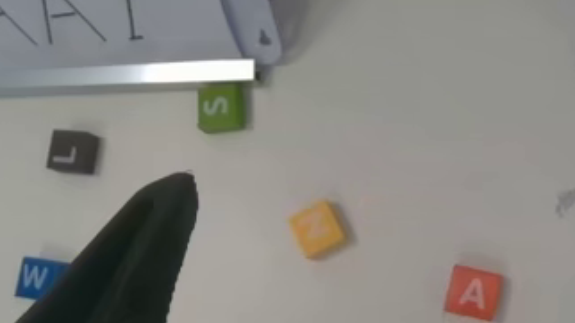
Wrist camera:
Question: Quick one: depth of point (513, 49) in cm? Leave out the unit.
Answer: 38.7

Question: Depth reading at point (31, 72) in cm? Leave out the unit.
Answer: 47.6

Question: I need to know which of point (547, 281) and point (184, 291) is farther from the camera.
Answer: point (184, 291)

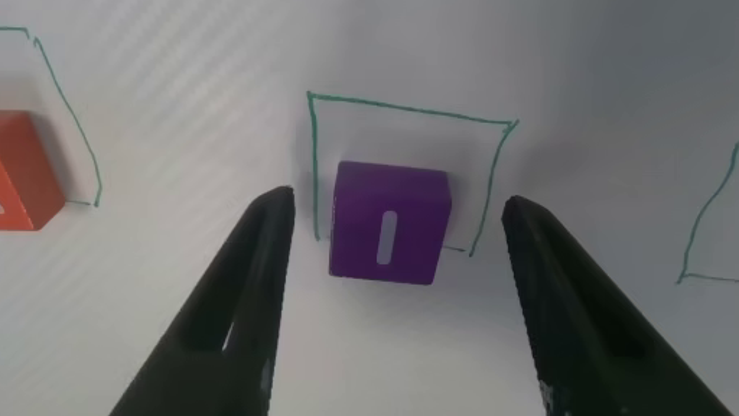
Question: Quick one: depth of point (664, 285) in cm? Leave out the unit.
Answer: 14.9

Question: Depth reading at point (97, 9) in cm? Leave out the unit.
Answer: 10.9

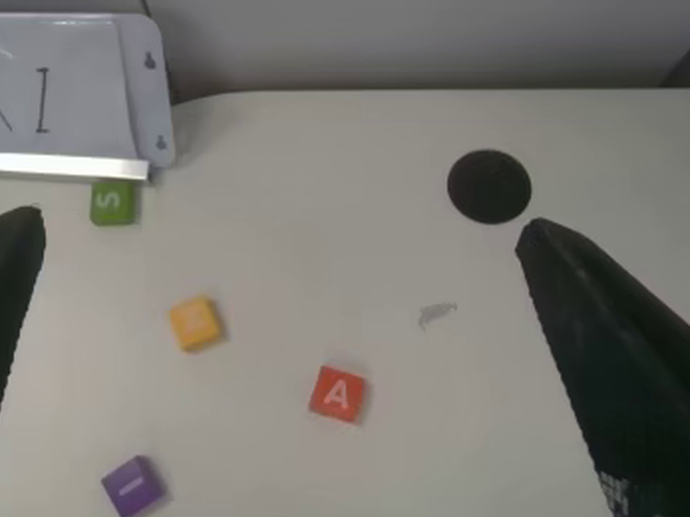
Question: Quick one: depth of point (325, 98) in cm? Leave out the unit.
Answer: 51.2

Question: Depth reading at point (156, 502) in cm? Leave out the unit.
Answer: 41.4

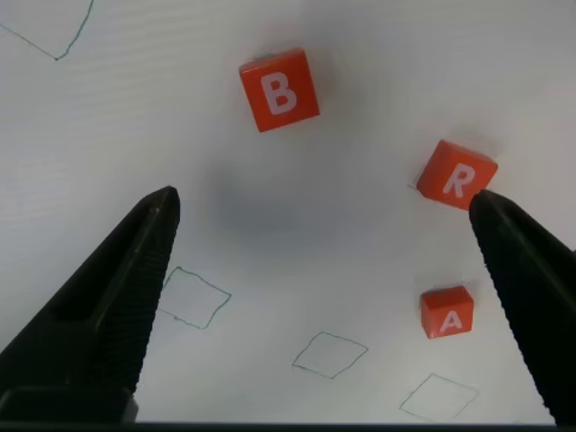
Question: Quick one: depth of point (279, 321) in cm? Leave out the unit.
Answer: 26.2

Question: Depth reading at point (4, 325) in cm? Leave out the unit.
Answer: 24.3

